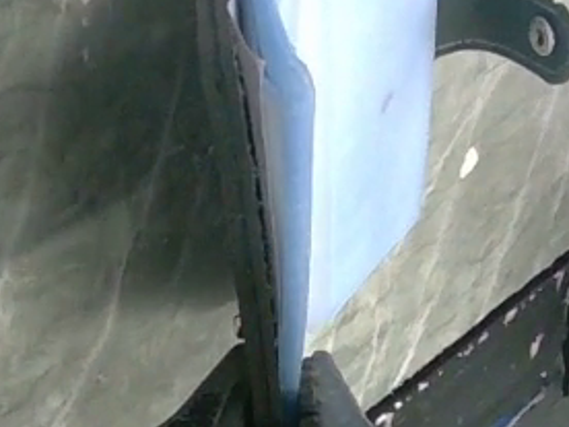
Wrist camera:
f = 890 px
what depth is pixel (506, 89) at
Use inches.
11.2
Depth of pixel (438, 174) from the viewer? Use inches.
10.6
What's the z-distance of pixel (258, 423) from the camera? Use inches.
4.7
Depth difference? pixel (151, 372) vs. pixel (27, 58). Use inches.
2.0
